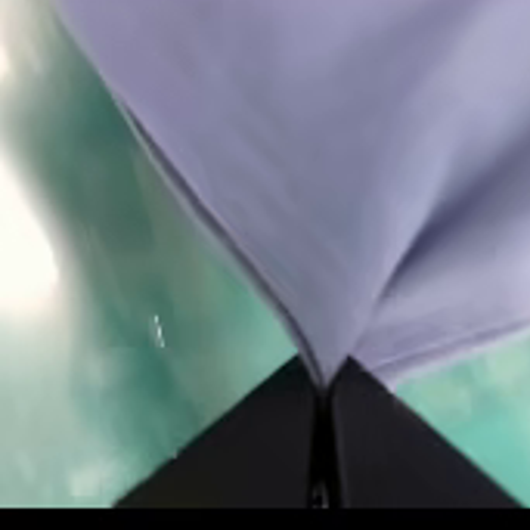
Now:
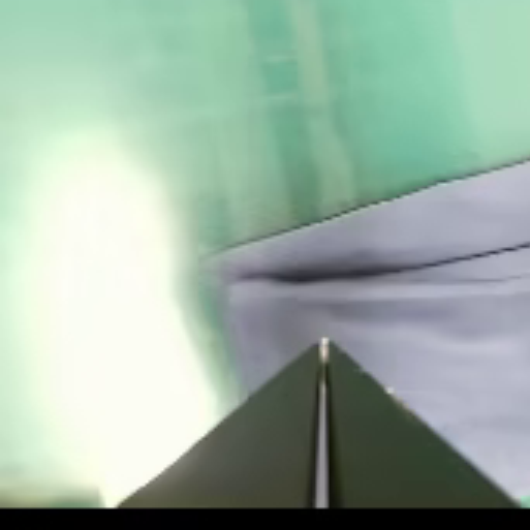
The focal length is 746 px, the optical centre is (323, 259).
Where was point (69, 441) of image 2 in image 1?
out of view
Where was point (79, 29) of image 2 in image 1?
out of view
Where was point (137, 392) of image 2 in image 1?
out of view
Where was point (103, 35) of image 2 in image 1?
out of view
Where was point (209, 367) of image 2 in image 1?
out of view
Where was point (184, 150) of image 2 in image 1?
out of view
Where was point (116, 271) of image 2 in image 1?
out of view
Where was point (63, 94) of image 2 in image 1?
out of view
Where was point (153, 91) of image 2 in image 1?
out of view
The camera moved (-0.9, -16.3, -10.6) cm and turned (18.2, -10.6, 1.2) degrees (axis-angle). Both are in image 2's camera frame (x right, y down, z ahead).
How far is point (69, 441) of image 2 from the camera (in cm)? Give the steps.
Match in image 1: out of view, so can't triangulate
Estimated depth: about 36.3 cm
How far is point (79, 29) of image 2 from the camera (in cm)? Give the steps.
Match in image 1: out of view, so can't triangulate
Estimated depth: about 35.7 cm
